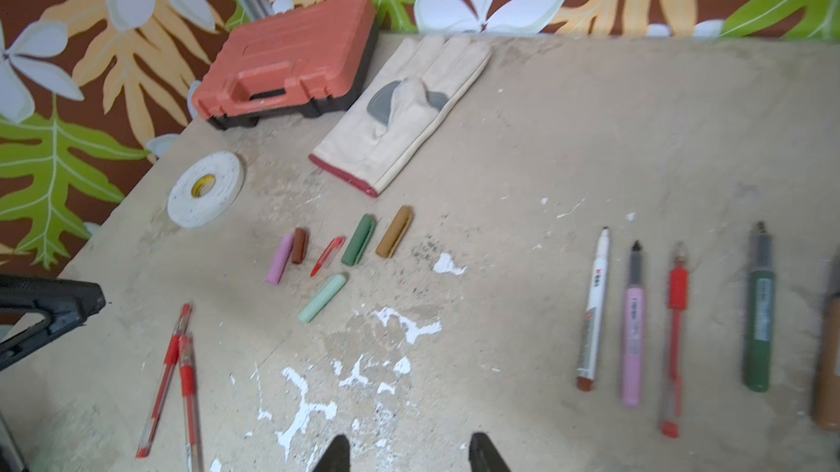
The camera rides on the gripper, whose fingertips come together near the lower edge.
Query: What's the lateral misalignment of the white marker at (599, 268) relative to the jaws? Reply in plain English.
Result: The left-right offset of the white marker at (599, 268) with respect to the end effector is 154 mm right.
Query: What's the lateral misalignment of the pink pen at (633, 325) relative to the jaws? Reply in plain English.
Result: The left-right offset of the pink pen at (633, 325) with respect to the end effector is 164 mm right.
Query: How far is it, along the gripper's heading, from the fingertips to the white marker at (599, 268)? Reply in plain English.
Result: The forward distance from the fingertips along the gripper's pointing direction to the white marker at (599, 268) is 165 mm.
